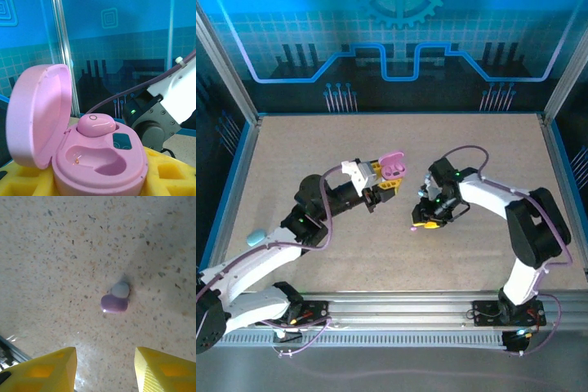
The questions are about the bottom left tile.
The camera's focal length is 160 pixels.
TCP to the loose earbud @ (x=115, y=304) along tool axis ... 3.2 centimeters.
